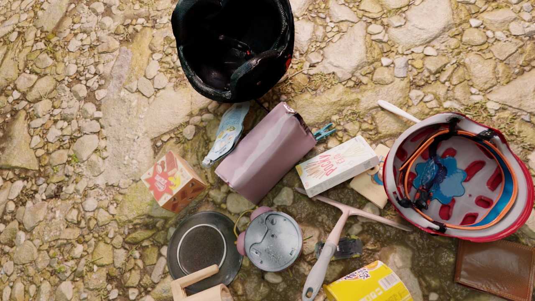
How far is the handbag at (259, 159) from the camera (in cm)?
79.2
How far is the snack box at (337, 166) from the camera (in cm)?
79.1
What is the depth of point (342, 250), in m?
0.73
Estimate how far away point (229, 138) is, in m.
0.81
